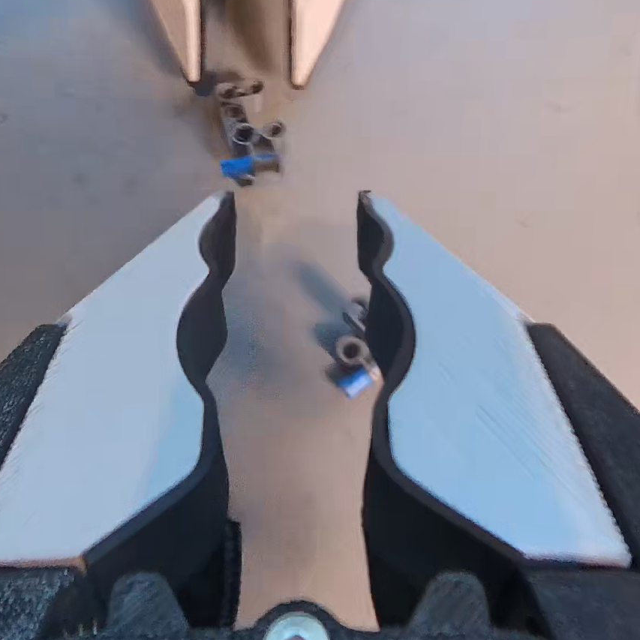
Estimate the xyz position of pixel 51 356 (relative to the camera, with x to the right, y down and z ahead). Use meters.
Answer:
(-0.039, 0.005, 0.087)

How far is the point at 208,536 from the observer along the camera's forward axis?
7.9 cm

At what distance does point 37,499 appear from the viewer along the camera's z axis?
0.070m

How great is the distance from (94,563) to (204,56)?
162 millimetres

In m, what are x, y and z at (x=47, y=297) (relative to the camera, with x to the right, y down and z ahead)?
(-0.076, -0.007, 0.166)

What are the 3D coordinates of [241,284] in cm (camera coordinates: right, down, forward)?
(-2.3, -1.1, 17.5)

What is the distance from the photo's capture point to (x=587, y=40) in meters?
0.207

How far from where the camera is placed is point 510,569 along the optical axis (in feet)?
0.217

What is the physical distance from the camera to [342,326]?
7.03 inches

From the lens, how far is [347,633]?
5.7 centimetres

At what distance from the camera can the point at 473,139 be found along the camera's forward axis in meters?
0.194

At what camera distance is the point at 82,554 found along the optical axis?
0.213 ft

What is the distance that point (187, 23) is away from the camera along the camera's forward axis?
157 mm
